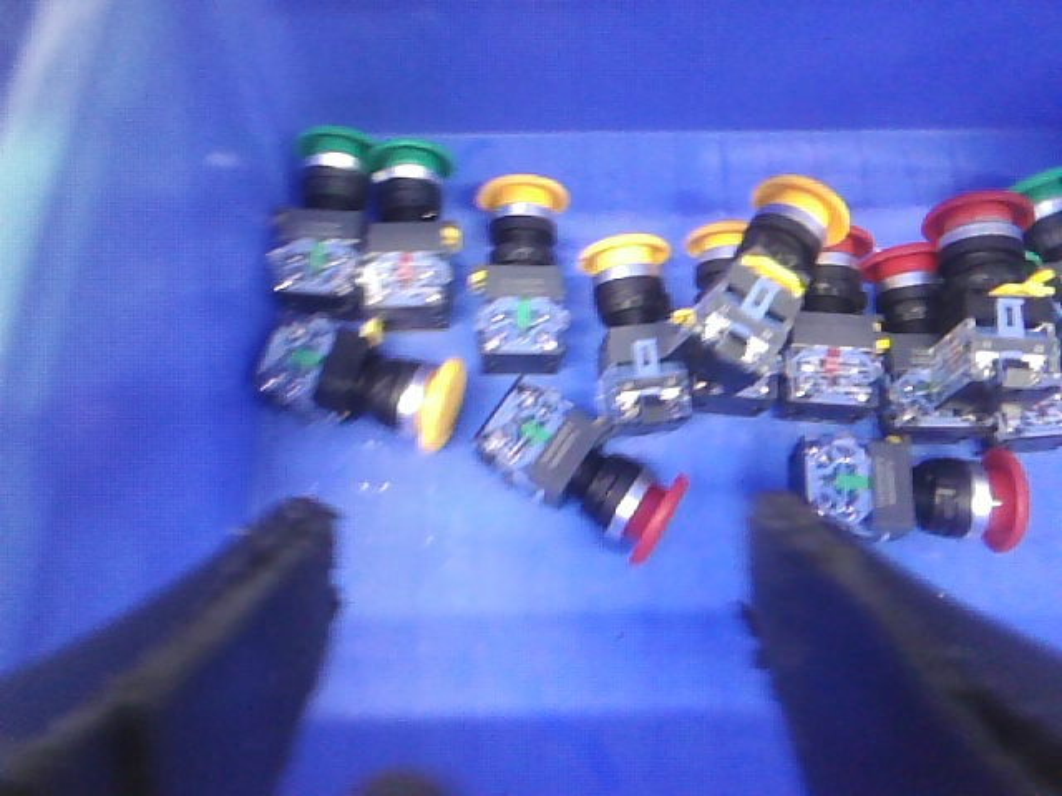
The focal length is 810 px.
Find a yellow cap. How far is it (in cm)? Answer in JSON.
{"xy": [787, 189], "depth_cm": 31.1}
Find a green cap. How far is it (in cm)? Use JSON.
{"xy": [392, 153], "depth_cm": 34.6}
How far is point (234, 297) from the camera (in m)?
0.301
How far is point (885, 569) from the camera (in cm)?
9.0
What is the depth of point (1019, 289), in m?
0.289
